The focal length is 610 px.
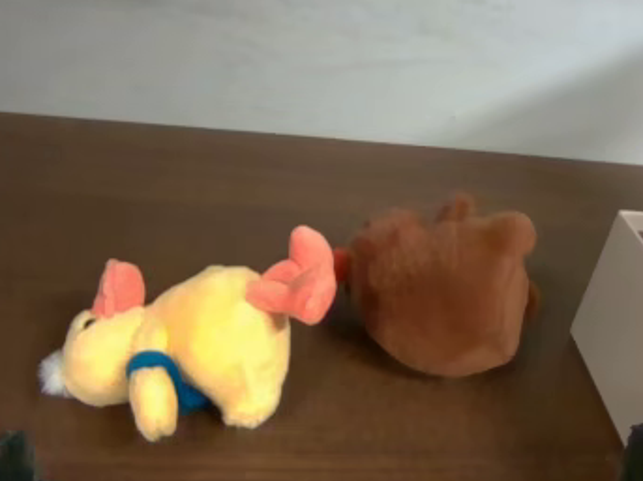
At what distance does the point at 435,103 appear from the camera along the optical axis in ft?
2.03

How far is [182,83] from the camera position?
0.61 m

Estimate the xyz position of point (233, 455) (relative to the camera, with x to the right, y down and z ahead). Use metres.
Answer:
(-0.042, 0.104, 0.294)

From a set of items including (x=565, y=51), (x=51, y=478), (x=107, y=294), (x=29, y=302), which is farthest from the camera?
(x=565, y=51)

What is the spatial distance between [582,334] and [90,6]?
0.51m

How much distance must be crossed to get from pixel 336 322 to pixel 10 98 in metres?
0.45

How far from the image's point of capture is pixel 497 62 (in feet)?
1.95

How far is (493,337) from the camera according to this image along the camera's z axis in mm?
325

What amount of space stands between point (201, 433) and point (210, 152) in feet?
1.10

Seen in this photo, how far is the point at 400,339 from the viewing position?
13.15 inches

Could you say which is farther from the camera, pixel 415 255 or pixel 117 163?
pixel 117 163

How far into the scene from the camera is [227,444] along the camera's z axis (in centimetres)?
30.1

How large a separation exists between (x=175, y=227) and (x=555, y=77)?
1.318 ft

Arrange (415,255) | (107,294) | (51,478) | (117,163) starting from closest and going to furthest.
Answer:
(51,478)
(107,294)
(415,255)
(117,163)

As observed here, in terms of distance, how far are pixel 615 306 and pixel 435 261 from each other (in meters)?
0.11

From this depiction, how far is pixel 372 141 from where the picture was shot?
63.9cm

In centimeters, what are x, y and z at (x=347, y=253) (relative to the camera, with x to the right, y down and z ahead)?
(1.6, 0.8, 36.2)

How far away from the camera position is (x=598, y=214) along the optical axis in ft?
1.78

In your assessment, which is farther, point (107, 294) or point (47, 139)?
point (47, 139)

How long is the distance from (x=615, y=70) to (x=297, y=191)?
34.6cm

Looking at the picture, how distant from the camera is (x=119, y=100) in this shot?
0.62 meters

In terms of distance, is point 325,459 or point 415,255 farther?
point 415,255

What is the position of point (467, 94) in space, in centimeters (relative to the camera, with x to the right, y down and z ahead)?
(14.8, -14.8, 61.4)
